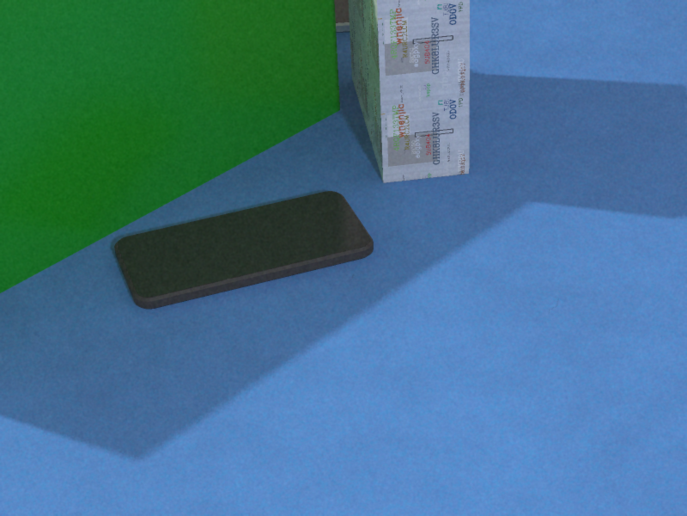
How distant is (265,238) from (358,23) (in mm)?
184

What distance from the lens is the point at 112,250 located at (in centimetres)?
89.1

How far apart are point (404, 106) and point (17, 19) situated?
0.247 metres

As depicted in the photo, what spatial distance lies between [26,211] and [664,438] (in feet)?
1.258

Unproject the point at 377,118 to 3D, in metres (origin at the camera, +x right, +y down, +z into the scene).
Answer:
(0.022, -0.089, 0.931)

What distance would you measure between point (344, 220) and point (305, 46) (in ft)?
0.473

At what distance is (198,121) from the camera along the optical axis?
925mm

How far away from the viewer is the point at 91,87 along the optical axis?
85.0 centimetres

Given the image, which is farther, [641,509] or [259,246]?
[259,246]

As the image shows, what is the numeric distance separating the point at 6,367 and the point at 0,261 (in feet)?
0.254

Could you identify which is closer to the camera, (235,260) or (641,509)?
(641,509)

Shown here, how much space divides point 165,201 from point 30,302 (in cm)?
12.2

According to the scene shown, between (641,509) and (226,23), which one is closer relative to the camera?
(641,509)

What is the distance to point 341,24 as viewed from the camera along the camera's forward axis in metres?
1.117

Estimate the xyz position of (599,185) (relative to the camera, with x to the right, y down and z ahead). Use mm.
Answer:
(163, -46, 927)

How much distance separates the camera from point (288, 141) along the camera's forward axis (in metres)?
0.990

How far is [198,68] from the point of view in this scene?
2.976 ft

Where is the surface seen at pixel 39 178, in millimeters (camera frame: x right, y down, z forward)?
(-177, -46, 847)

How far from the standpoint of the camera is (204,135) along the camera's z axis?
933mm

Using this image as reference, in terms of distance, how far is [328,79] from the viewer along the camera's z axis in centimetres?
100.0

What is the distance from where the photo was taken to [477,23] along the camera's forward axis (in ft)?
3.688
